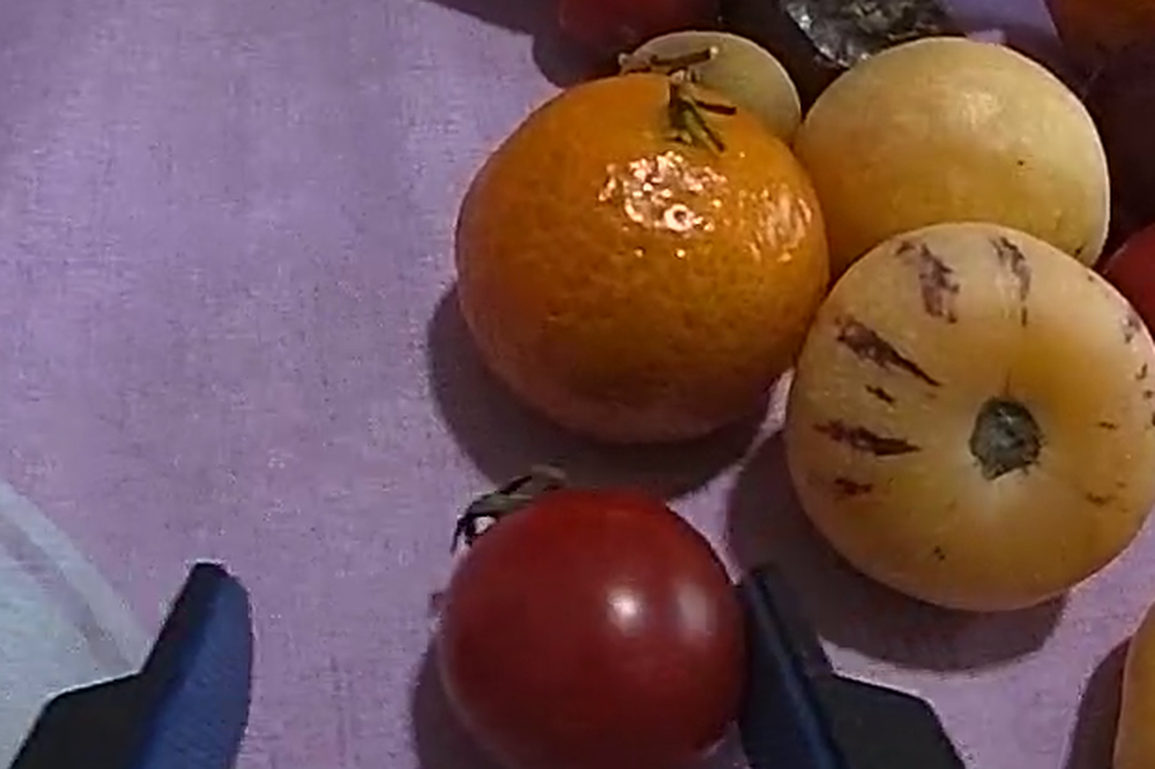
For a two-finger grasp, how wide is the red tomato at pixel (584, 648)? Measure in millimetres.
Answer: 31 mm
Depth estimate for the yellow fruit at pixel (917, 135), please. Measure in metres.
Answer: 0.138 m
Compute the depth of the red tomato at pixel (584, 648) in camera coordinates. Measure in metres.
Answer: 0.103 m
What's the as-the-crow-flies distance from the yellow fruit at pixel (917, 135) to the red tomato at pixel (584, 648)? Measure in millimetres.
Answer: 78 mm
